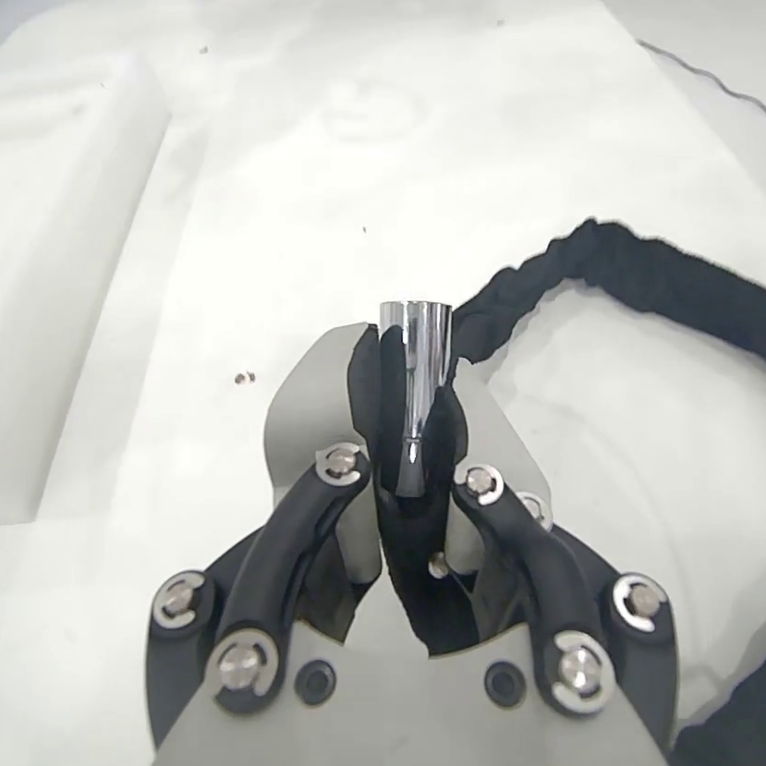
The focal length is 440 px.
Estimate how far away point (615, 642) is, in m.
0.07
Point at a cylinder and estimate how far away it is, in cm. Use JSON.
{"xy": [415, 328], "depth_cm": 11.0}
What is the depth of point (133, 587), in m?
0.15
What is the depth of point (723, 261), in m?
0.22
